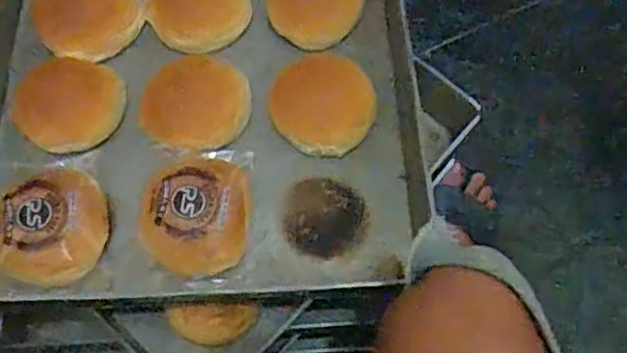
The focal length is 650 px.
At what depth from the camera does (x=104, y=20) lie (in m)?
0.667

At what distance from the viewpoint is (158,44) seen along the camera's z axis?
0.681 meters

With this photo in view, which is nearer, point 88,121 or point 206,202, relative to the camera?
point 206,202

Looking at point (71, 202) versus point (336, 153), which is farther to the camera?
point (336, 153)

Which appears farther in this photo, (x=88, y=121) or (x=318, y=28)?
(x=318, y=28)

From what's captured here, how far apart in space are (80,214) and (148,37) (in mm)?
216

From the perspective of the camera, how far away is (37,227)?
55.1 cm

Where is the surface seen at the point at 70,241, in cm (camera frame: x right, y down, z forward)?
(-20.7, 5.5, 55.6)

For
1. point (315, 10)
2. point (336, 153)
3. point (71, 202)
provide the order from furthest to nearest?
point (315, 10), point (336, 153), point (71, 202)

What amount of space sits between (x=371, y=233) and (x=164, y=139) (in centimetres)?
21.6

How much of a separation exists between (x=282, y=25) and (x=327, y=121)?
14.0 centimetres

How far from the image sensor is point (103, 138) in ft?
2.102

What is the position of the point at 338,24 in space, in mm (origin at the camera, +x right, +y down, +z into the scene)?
(27, -163, 702)

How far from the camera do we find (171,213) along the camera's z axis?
1.844 ft

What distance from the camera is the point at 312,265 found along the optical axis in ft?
1.957

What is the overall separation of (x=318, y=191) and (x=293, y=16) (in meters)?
0.204

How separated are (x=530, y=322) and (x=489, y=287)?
0.107 feet

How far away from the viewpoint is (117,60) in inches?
26.30

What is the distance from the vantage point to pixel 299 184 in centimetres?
61.7

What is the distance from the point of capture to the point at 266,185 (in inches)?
24.16

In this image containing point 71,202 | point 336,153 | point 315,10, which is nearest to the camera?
point 71,202

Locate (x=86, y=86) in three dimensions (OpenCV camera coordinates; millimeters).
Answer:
(-219, -87, 631)

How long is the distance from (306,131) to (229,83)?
0.091 metres
